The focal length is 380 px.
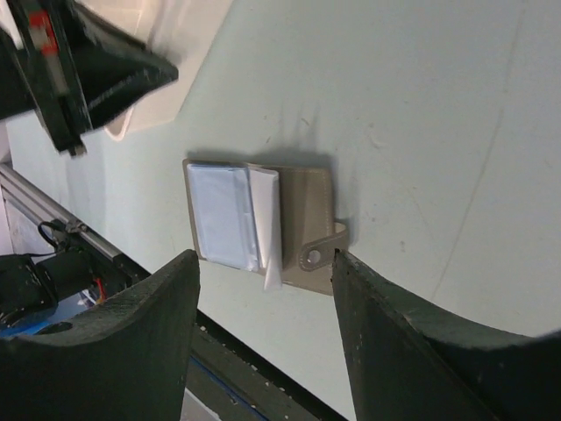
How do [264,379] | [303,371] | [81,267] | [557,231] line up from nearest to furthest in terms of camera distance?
[557,231] < [303,371] < [264,379] < [81,267]

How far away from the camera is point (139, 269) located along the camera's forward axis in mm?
485

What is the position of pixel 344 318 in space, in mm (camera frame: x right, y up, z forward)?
(21, -36, 126)

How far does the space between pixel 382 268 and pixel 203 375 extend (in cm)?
29.3

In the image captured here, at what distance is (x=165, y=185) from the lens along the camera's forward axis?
0.40 m

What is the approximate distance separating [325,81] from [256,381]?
311 mm

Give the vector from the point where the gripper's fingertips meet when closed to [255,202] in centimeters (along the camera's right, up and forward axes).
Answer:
(-1.5, 2.5, 16.5)

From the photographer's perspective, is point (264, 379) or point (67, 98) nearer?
point (67, 98)

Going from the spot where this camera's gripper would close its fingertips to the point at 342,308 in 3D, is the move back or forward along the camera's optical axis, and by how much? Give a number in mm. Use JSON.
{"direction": "back", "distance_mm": 19}

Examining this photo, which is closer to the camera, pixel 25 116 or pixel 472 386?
pixel 472 386

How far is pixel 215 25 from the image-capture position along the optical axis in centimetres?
29.4

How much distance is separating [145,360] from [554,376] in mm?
73

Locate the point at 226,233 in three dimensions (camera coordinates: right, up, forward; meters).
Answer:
(-0.050, -0.021, 0.345)

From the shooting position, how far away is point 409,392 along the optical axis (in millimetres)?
70

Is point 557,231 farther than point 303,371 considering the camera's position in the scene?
No

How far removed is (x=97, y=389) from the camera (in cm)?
5.9

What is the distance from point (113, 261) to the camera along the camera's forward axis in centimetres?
50.0

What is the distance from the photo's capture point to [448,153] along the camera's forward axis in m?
0.22

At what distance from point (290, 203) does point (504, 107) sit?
0.503ft

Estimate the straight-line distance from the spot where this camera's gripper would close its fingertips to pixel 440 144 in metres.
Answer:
0.14

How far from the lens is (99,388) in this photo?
2.33 inches

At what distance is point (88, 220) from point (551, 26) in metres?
0.54

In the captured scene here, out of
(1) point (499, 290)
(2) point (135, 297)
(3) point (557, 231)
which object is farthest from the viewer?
(1) point (499, 290)

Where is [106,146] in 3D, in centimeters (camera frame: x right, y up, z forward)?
(-20.8, 7.6, 44.1)

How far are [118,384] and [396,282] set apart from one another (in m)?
0.23

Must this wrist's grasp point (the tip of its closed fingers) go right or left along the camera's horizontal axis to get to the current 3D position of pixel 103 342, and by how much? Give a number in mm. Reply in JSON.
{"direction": "left", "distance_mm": 23}

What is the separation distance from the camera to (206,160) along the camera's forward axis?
1.133ft
